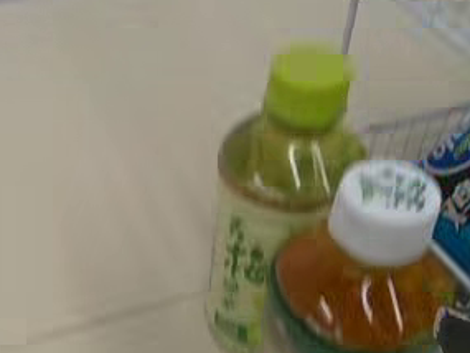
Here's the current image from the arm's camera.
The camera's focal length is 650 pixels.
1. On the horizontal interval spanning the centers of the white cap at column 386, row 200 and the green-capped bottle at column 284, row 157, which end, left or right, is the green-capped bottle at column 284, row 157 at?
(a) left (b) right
a
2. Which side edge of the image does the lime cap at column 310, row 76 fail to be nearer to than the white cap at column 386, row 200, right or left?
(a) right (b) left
a
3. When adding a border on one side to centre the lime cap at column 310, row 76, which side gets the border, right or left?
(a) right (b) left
a
